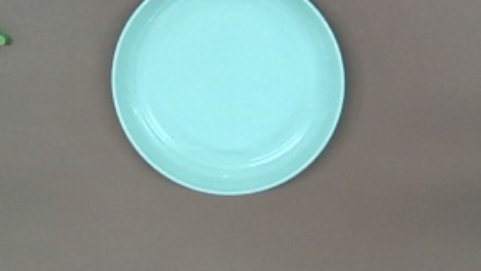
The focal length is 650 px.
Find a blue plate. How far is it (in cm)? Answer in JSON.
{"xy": [226, 59], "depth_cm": 57.2}
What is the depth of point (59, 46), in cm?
57.5
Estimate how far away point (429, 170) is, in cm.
59.4
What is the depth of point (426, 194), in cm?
59.8
